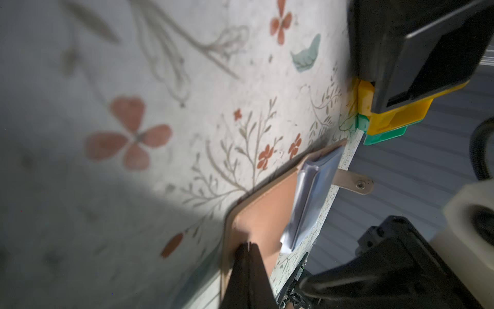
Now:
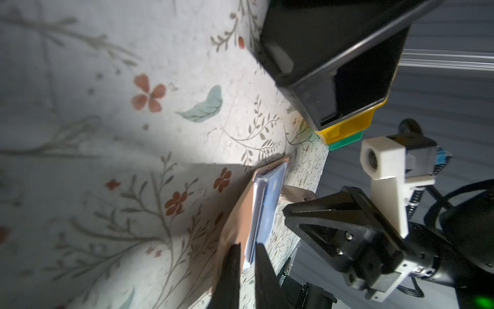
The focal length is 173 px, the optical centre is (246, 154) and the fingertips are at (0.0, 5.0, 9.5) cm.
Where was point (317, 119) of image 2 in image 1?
[388, 97]
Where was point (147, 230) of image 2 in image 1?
[243, 178]
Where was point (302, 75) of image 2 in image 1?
[415, 28]
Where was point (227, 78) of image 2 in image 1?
[326, 28]
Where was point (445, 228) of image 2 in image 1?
out of view
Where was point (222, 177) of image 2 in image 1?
[295, 143]
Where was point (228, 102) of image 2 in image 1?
[320, 58]
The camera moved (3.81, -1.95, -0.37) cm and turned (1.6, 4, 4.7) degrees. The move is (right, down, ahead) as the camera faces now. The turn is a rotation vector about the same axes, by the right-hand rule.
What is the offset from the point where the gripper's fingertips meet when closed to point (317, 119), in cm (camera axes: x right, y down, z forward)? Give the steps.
Same point in image 1: (388, 97)
Lens distortion: small
Without the rotation = (388, 97) rotated by (-1.6, -4, -4.7) degrees = (363, 95)
Shift in x = 363 - 317 = 46 px
Pixels from centre = 363 - 246 = 117 px
Depth = (focal length · move right - pixels from centre · move ahead) / shift = (173 · 3.81 - 117 · (-0.37)) / 46 = (659.13 - (-43.29)) / 46 = 702.42 / 46 = 15.3 cm
Right of the camera ≈ 6.2 cm
Down from the camera ≈ -2.9 cm
From the fingertips = (right, down, depth) - fingertips = (6.2, -2.9, 15.3) - (0.0, 5.0, 9.5) = (6.2, -7.9, 5.8) cm
Between the fingers? no
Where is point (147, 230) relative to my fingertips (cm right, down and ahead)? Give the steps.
Same point in image 1: (243, 178)
Lens distortion: small
Without the rotation = (243, 178) rotated by (-1.6, -4, -4.7) degrees = (233, 184)
Shift in x = 233 - 147 = 86 px
Pixels from centre = 233 - 246 = -13 px
Depth = (focal length · move right - pixels from centre · move ahead) / shift = (173 · 3.81 - (-13) · (-0.37)) / 86 = (659.13 - 4.81) / 86 = 654.32 / 86 = 7.6 cm
Right of the camera ≈ -4.4 cm
Down from the camera ≈ 3.1 cm
From the fingertips = (right, down, depth) - fingertips = (-4.4, 3.1, 7.6) - (0.0, 5.0, 9.5) = (-4.4, -1.9, -1.9) cm
Between the fingers? no
